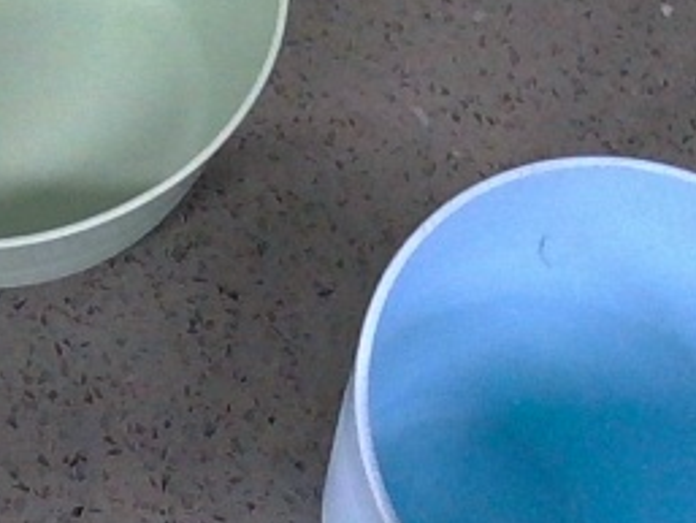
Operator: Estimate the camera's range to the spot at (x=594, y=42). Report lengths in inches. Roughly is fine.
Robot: about 11 inches
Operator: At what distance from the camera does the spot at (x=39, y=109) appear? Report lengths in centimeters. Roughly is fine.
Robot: about 24 centimeters
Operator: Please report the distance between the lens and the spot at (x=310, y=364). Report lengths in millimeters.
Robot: about 231 millimeters
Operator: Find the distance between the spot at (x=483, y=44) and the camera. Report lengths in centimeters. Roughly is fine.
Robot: about 28 centimeters
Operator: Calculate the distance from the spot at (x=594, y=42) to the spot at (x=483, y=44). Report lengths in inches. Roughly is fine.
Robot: about 1 inch
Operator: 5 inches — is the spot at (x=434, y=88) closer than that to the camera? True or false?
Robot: false
